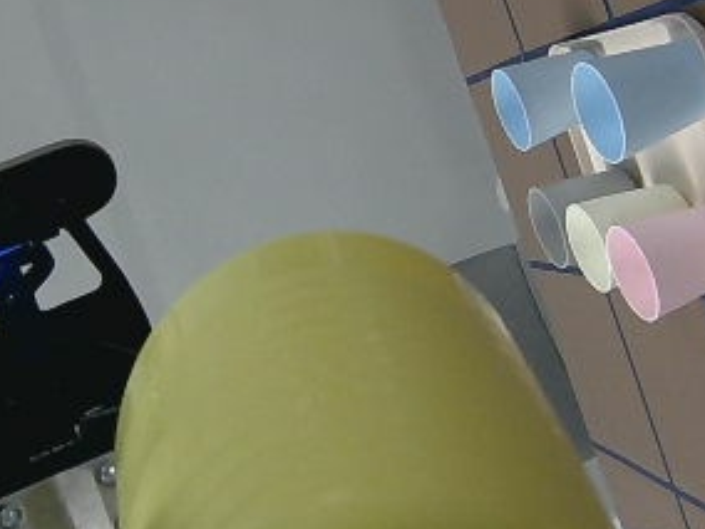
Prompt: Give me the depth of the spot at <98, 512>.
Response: It's roughly 10.9 in from the lens.

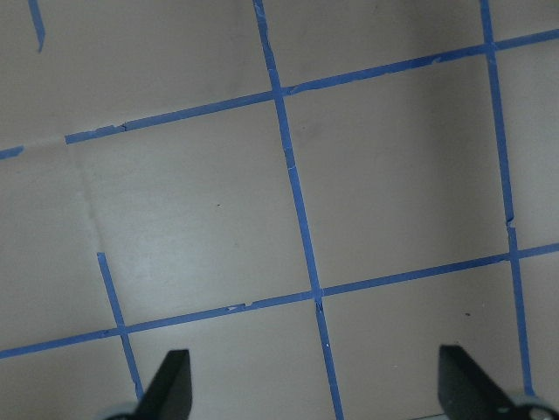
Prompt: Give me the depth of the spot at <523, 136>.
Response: It's roughly 18.0 in from the lens.

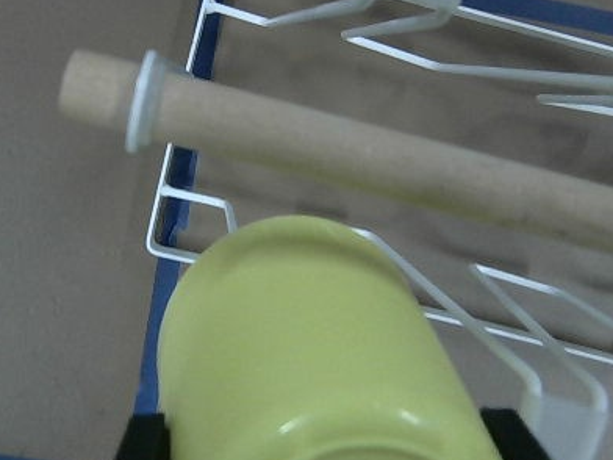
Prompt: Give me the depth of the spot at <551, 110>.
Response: It's roughly 12.4 in from the lens.

